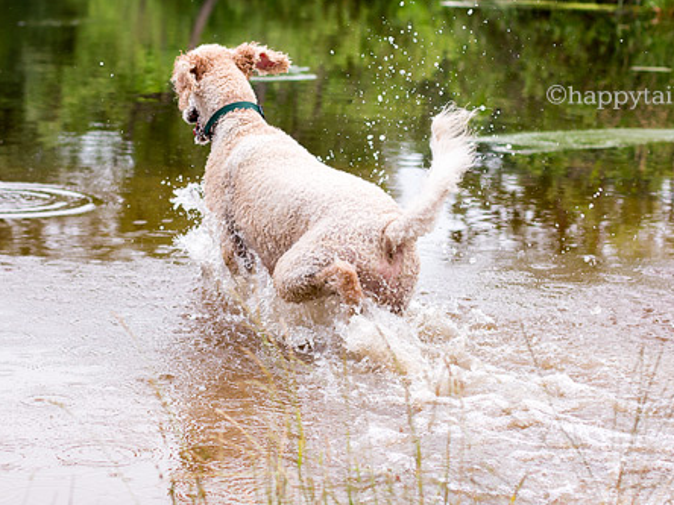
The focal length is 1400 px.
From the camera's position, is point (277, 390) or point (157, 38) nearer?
point (277, 390)

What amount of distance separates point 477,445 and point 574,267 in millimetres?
2534

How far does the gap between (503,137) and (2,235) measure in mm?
4446

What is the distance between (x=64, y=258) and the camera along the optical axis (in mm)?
6802

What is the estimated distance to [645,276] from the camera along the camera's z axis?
681 cm

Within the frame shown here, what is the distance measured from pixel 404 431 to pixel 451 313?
1489 mm

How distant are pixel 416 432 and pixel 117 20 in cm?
1402

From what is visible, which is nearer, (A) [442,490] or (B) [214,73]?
(A) [442,490]

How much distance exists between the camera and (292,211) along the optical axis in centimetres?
569

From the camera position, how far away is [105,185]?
27.7 ft

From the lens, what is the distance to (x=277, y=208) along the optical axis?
579cm

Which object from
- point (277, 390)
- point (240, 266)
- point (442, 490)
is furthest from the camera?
point (240, 266)

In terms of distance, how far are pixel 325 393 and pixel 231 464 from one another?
0.73m

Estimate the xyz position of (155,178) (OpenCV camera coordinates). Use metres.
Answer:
(-1.14, -0.47, 8.73)

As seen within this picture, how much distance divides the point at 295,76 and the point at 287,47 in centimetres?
238

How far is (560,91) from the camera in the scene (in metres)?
12.8

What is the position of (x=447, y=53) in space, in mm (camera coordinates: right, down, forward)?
(1215, -2199, 15436)

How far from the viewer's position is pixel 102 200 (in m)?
8.04

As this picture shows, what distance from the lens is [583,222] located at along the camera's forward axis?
790 cm

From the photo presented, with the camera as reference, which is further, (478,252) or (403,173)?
(403,173)

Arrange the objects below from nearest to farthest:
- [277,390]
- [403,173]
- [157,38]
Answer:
[277,390], [403,173], [157,38]

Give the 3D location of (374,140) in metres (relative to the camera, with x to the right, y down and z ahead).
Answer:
(0.27, -0.82, 10.15)

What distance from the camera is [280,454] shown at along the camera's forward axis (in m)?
4.48
